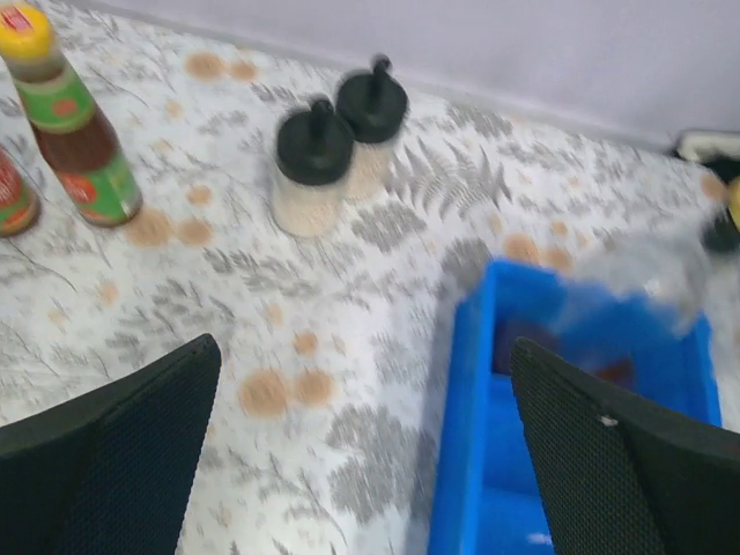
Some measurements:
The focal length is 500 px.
what's the forward distance to the bottle located at (76,138) from the fingertips along the tool axis
Give it in inches.
=> 8.2 inches
Tell me the distance from the camera to the blue divided tray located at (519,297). Give it in inches.
=> 16.5 inches
Which side of the fingers is the bottle located at (76,138) on, and how far over? Give it in inches.
=> 7.9 inches left
